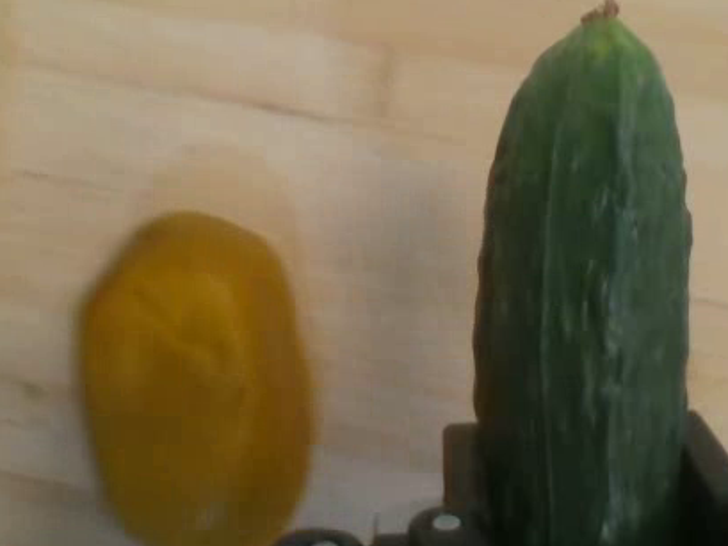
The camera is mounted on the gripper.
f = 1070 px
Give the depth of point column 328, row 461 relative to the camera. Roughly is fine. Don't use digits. twenty-five centimetres
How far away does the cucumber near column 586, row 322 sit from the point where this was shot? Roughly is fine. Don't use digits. fourteen centimetres
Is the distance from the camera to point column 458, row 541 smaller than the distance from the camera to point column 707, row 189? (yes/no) yes
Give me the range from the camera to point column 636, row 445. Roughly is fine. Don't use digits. fourteen centimetres
